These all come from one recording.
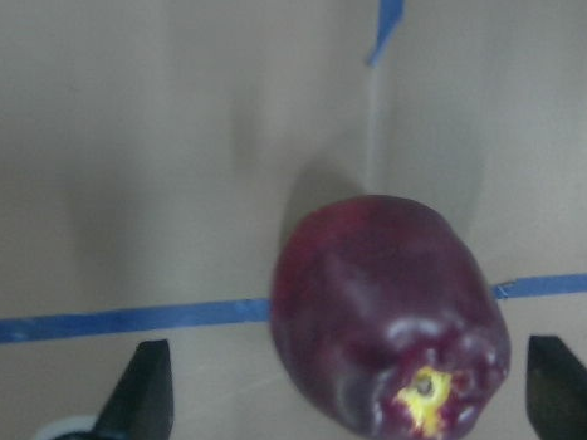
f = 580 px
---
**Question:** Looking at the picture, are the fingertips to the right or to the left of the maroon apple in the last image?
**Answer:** Left

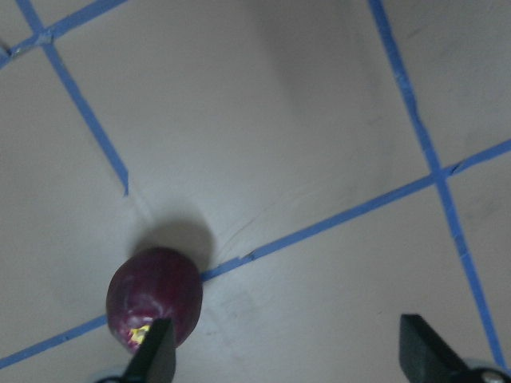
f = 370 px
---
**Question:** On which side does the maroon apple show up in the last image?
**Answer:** Left

